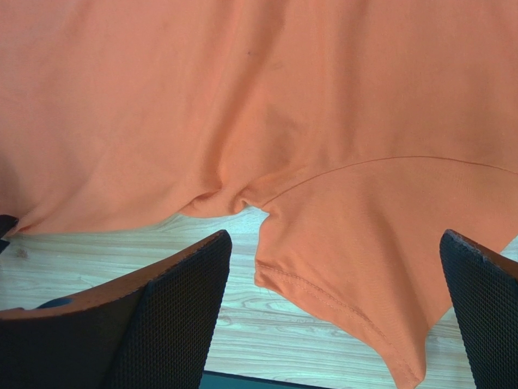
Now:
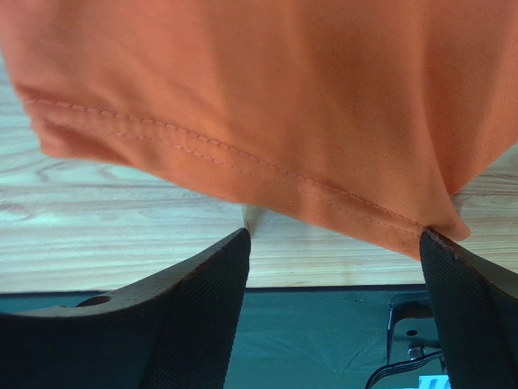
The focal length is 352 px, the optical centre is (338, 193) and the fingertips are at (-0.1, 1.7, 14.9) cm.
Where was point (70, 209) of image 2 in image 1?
[247, 322]
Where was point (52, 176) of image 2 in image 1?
[247, 304]
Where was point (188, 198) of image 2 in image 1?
[299, 322]
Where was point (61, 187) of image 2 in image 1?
[248, 310]
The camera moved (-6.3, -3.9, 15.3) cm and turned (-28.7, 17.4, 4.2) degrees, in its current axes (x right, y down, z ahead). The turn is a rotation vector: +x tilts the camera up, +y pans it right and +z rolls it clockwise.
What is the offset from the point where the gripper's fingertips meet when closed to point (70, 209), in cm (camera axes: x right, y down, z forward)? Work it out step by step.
Same point in image 1: (247, 322)
Lens distortion: too large to triangulate
Depth by eye: about 14.4 cm
Right of the camera = (x - centre x) * depth / focal length = (70 - 338) * 14.4 / 352 = -11.0 cm
Down from the camera = (y - centre y) * depth / focal length = (209 - 193) * 14.4 / 352 = 0.7 cm
From the fingertips = (right, down, depth) - fingertips = (-11.0, 0.7, 14.4) - (-0.1, 1.7, 14.9) = (-10.9, -1.0, -0.5) cm
Between the fingers? no
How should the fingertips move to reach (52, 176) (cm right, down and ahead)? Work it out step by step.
Same point in image 1: (247, 304)
Lens distortion: small
Without the rotation = (247, 304) rotated by (28.7, -17.4, -4.2) degrees = (126, 136)
Parallax in x = 126 - 52 = 74 px
Pixels from centre = 126 - 338 = -212 px
Depth = (focal length * move right - pixels from centre * move ahead) / parallax = (352 * (-6.3) - (-212) * 15.3) / 74 = (-2217.6 - (-3243.6)) / 74 = 1026 / 74 = 13.9 cm
Right of the camera: about -11.5 cm
Down from the camera: about -0.7 cm
From the fingertips = (right, down, depth) - fingertips = (-11.5, -0.7, 13.9) - (-0.1, 1.7, 14.9) = (-11.4, -2.4, -1.0) cm
Between the fingers? no
